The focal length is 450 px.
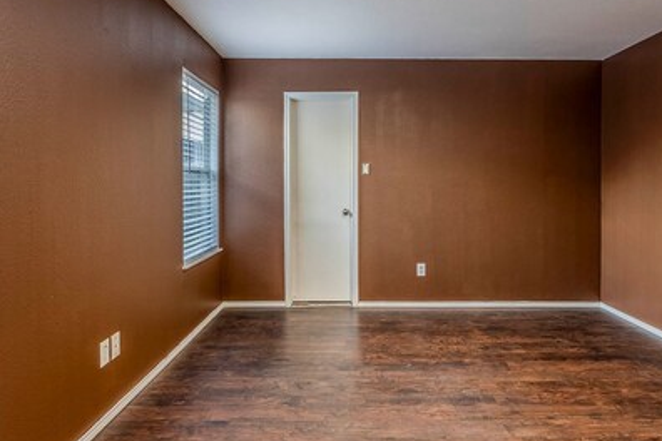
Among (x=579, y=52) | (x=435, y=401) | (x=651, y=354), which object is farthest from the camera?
(x=579, y=52)

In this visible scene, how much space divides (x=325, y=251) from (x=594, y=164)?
267cm

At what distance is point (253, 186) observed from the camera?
4.21 meters

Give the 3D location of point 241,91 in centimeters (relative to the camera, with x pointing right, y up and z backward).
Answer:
(-80, 120, -414)

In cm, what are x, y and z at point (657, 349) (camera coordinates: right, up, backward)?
(231, -91, -306)

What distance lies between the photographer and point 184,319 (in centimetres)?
332

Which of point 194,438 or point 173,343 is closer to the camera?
point 194,438

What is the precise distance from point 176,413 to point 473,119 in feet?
10.8

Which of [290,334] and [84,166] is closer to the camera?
[84,166]

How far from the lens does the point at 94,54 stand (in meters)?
2.09

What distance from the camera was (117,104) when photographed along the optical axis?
7.61ft

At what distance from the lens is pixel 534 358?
298 cm

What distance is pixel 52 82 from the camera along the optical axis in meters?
1.82

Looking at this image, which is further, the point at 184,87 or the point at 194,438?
the point at 184,87

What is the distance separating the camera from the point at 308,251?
442 cm

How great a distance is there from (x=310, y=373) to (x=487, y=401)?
1056 millimetres

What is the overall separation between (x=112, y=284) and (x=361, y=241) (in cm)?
234

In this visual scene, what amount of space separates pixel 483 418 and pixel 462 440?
235 mm

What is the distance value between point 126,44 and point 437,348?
2709mm

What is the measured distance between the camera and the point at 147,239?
2.70m

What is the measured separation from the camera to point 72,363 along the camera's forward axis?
2.03m

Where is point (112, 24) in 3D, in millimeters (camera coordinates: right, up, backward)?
(-1062, 969, -2242)

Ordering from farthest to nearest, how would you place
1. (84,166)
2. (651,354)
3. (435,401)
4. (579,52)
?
(579,52) > (651,354) > (435,401) > (84,166)
